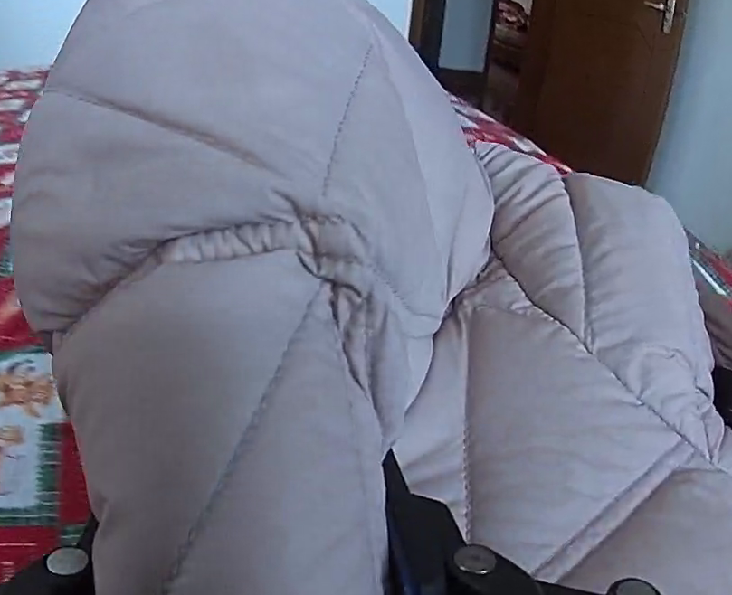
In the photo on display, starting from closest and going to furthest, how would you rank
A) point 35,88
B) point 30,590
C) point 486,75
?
1. point 30,590
2. point 35,88
3. point 486,75

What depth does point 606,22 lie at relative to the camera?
2.120m

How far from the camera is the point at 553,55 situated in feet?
8.225

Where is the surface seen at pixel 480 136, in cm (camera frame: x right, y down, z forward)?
(18.9, -25.4, 85.3)

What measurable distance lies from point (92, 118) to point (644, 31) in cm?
248.1

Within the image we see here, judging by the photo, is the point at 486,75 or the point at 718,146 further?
the point at 486,75

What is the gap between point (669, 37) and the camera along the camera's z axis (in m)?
1.829

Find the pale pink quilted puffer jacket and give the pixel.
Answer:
(261, 248)

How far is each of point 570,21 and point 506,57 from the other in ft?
6.617

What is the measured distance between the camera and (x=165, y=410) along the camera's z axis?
7.6 centimetres

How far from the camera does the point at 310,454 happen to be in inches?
3.16

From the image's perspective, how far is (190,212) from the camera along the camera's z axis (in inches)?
3.43

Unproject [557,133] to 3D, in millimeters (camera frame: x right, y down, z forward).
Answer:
(983, -809, 2601)

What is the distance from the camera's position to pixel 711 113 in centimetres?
180.5

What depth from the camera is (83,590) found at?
0.066 m

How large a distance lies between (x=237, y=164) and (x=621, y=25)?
255.1cm

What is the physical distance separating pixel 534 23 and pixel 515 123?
56.9 centimetres

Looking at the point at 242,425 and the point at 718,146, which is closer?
the point at 242,425
